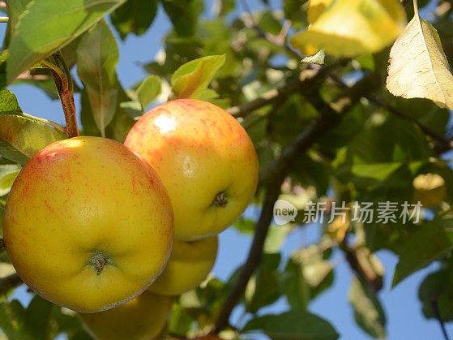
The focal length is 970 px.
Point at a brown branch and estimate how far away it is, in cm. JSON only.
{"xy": [275, 182], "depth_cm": 71.0}
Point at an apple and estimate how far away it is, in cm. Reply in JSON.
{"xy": [88, 223], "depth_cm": 40.1}
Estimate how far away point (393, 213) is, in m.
0.695
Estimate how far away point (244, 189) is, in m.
0.471
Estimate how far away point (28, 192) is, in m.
0.412
